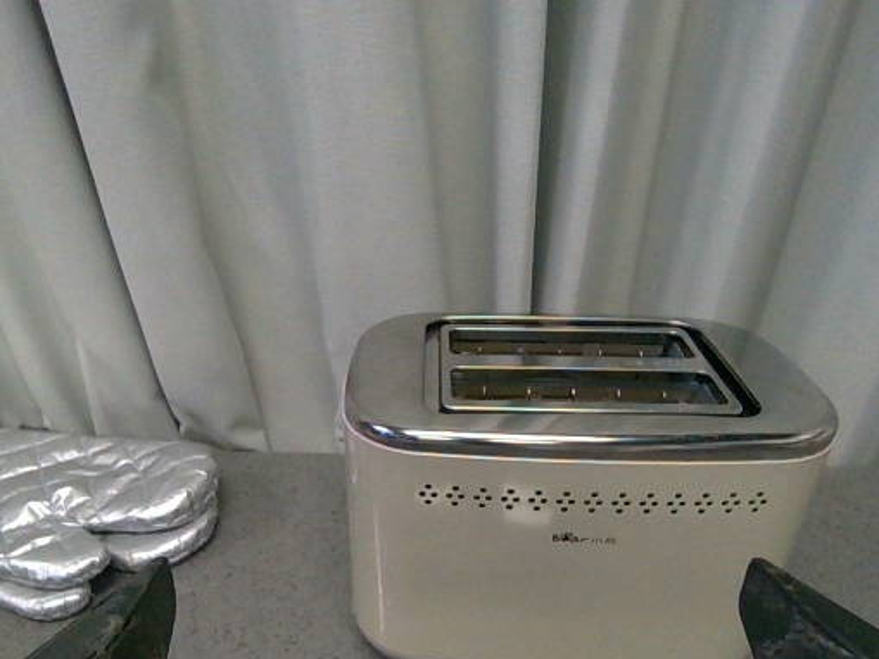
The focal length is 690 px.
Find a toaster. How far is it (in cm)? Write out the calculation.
Position in the image: (569, 483)
Edges: (347, 493), (808, 502)
Size in the image = sqrt((808 - 347)^2 + (502 - 493)^2) = 461 px
Real size ≈ 23.2 cm
Depth = focal length * real size / size in the image = 690 * 23.2 / 461 = 34.7 cm
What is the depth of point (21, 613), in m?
0.46
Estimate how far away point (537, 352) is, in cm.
42.7
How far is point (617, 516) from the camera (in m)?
0.34
